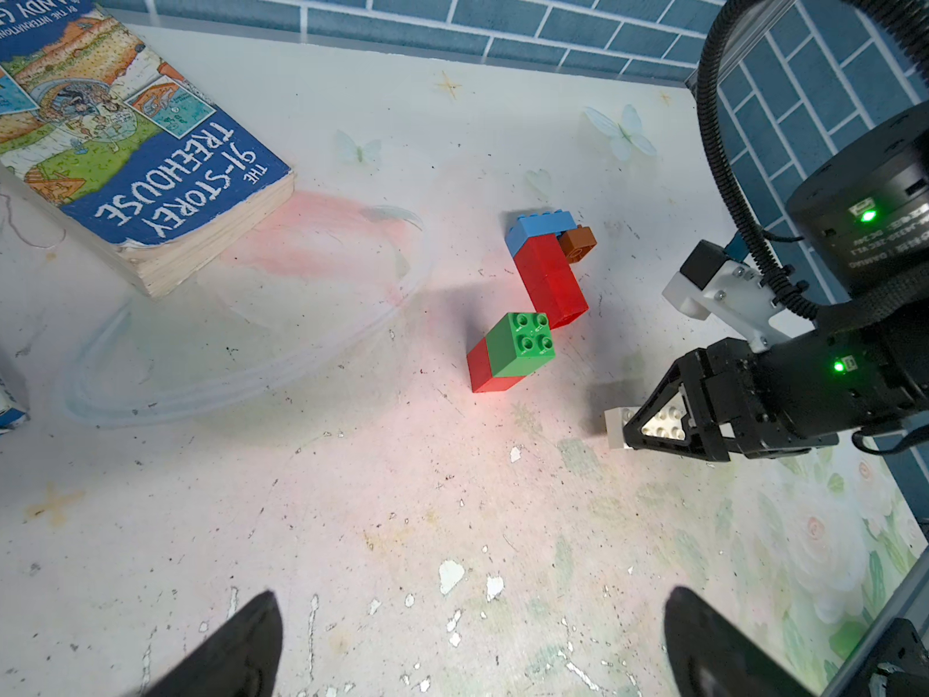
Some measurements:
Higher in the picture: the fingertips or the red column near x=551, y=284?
The red column near x=551, y=284 is higher in the picture.
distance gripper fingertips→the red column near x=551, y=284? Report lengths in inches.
Around 11.5in to the red column near x=551, y=284.
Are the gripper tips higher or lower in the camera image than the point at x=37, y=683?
The gripper tips are higher in the camera image.
